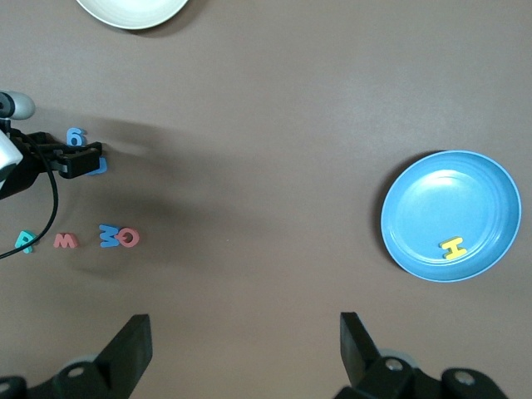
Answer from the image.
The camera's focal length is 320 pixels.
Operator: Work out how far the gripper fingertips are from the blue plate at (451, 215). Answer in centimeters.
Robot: approx 42.9 centimeters
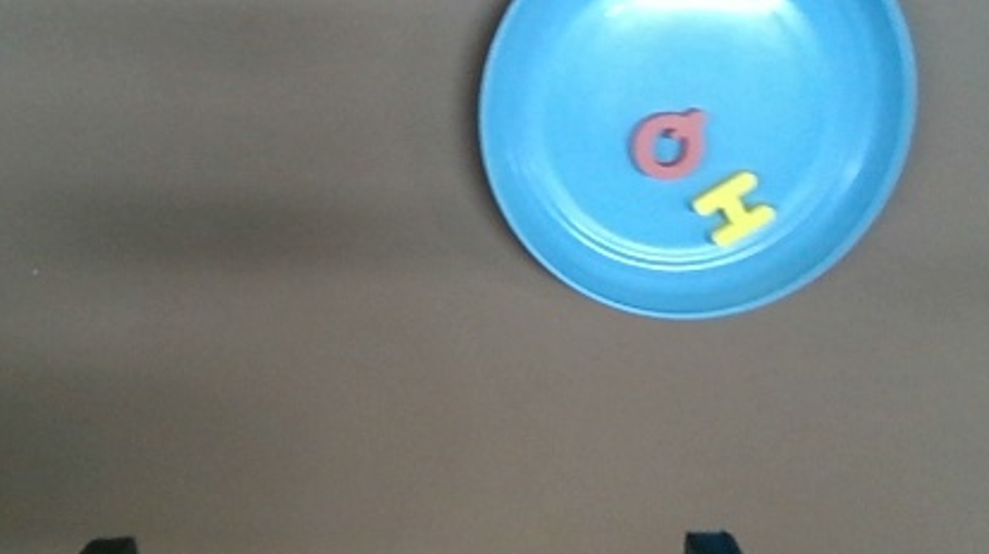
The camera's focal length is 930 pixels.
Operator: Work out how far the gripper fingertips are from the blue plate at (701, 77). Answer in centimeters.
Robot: approx 31.7 centimeters
